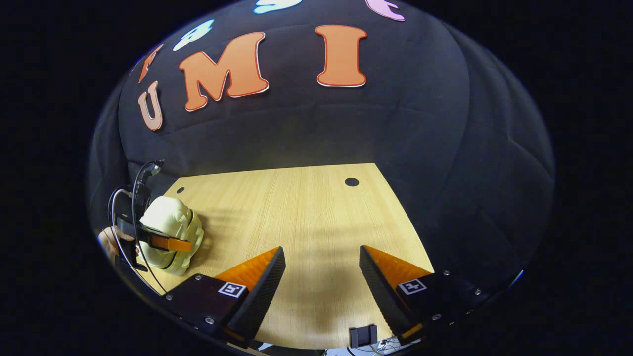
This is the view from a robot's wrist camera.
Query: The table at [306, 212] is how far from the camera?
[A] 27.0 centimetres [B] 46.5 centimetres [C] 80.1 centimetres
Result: [B]
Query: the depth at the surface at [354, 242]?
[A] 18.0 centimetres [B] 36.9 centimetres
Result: [B]
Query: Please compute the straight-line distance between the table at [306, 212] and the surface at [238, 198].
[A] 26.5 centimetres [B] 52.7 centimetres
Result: [A]
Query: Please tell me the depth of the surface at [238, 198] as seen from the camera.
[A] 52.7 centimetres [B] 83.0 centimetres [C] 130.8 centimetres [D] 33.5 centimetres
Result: [A]
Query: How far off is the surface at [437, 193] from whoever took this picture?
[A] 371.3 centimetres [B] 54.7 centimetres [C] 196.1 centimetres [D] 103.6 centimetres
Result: [B]
